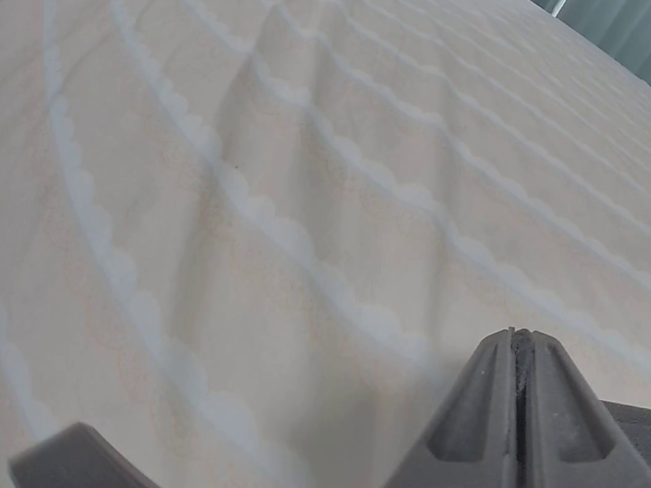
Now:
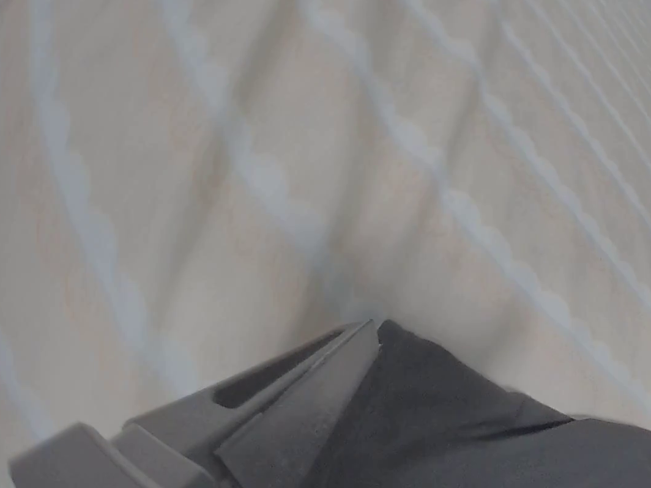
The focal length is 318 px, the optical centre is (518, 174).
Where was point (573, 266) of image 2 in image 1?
[606, 399]
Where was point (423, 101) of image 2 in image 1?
[384, 276]
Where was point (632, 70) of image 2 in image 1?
[605, 141]
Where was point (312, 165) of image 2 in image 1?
[275, 395]
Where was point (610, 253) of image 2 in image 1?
[643, 361]
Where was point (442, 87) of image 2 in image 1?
[402, 251]
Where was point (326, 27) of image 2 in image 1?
[257, 220]
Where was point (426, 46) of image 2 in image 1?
[375, 206]
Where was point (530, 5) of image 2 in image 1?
[482, 113]
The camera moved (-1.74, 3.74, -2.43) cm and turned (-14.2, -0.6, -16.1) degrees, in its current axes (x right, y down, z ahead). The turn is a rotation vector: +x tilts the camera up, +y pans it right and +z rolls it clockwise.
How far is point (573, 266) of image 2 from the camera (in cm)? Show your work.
In image 1: (606, 399)
Lens distortion: too large to triangulate
Depth by eye ≈ 22.2 cm
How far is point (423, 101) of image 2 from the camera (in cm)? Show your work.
In image 1: (384, 276)
Lens distortion: too large to triangulate
Depth by eye ≈ 18.6 cm
